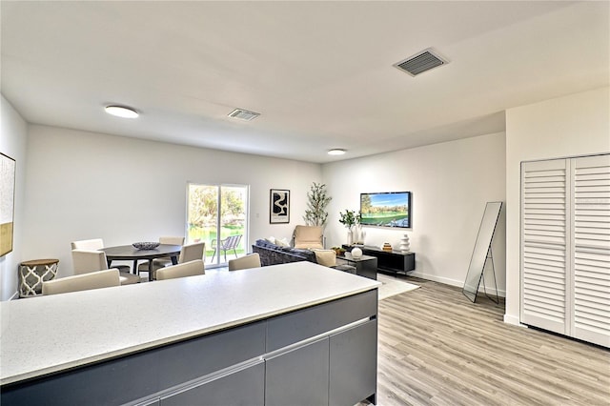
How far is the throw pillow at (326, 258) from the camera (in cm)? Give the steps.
Edge pixels: (315, 257), (336, 257)
Physical size: about 31.2 cm
Apparent size = 336 - 315 = 21 px
Focal length: about 270 px
Depth = focal length * physical size / apparent size = 270 * 31.2 / 21 = 401.1 cm
